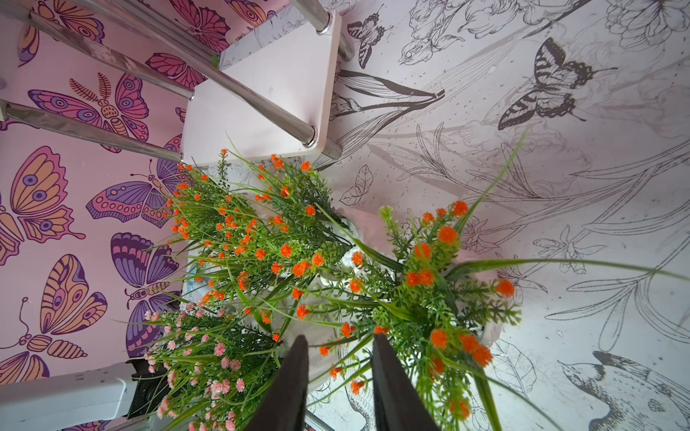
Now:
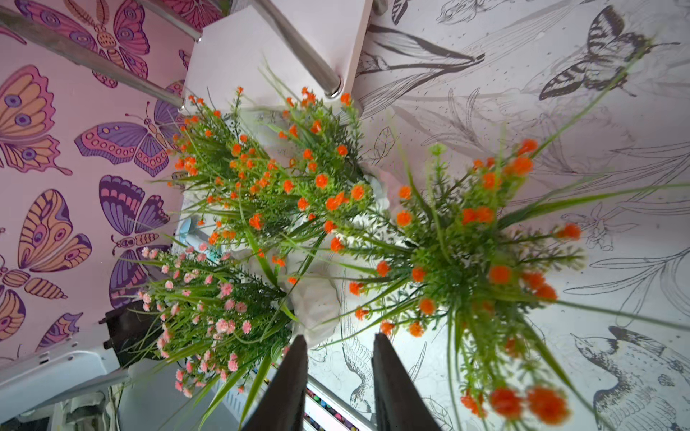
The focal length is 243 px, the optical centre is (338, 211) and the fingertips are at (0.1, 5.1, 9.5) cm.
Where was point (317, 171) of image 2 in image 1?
[289, 233]
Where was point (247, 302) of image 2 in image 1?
[240, 359]
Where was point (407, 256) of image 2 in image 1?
[372, 311]
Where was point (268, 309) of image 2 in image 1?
[265, 358]
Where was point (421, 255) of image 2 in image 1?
[380, 314]
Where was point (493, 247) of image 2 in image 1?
[444, 301]
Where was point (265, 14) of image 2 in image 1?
[233, 93]
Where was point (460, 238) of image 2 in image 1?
[412, 296]
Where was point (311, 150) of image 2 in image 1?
[281, 214]
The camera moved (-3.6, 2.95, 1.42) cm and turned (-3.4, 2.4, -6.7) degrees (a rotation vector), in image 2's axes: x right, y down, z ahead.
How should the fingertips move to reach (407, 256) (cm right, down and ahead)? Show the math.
Same point in image 1: (372, 311)
Lens distortion: small
Without the rotation = (372, 311) rotated by (3.4, -2.4, 6.7) degrees = (350, 297)
Shift in x = 350 - 407 = -57 px
Pixels from centre = 350 - 338 = 12 px
Depth = (focal length × move right - pixels from centre × move ahead) / shift = (243 × (-3.6) - 12 × 1.42) / (-57) = (-874.8 - 17.04) / (-57) = -891.84 / (-57) = 15.6 cm
Right of the camera ≈ 4.4 cm
Down from the camera ≈ 2.7 cm
From the fingertips = (right, down, depth) - fingertips = (4.4, 2.7, 15.6) - (0.1, 5.1, 9.5) = (4.3, -2.4, 6.1) cm
Between the fingers? no
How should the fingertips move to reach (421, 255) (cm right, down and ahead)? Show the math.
Same point in image 1: (380, 314)
Lens distortion: small
Without the rotation = (380, 314) rotated by (3.4, -2.4, 6.7) degrees = (358, 300)
Shift in x = 358 - 421 = -63 px
Pixels from centre = 358 - 338 = 20 px
Depth = (focal length × move right - pixels from centre × move ahead) / shift = (243 × (-3.6) - 20 × 1.42) / (-63) = (-874.8 - 28.4) / (-63) = -903.2 / (-63) = 14.3 cm
Right of the camera ≈ 4.9 cm
Down from the camera ≈ 2.4 cm
From the fingertips = (right, down, depth) - fingertips = (4.9, 2.4, 14.3) - (0.1, 5.1, 9.5) = (4.8, -2.7, 4.8) cm
Between the fingers? no
